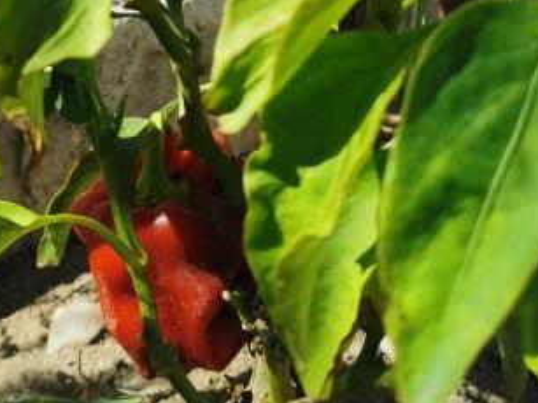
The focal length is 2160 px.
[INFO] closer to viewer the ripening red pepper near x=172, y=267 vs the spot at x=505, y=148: The spot at x=505, y=148.
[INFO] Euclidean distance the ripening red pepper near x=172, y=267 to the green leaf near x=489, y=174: 247 millimetres.
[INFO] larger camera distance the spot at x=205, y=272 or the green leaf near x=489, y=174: The spot at x=205, y=272.
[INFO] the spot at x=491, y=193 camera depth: 516 millimetres.
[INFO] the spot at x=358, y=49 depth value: 587 millimetres.
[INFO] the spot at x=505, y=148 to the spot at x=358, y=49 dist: 74 millimetres.
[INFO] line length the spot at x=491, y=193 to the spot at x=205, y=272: 245 millimetres.
